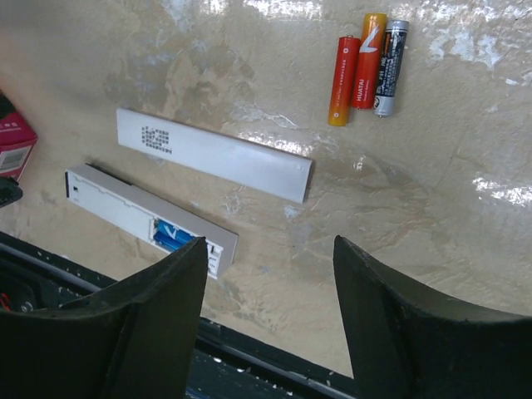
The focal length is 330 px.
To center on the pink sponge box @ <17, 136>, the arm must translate left.
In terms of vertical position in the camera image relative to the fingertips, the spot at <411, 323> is further down.
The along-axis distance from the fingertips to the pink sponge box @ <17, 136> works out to 0.144 m.
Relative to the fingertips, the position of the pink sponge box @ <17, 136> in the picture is higher.
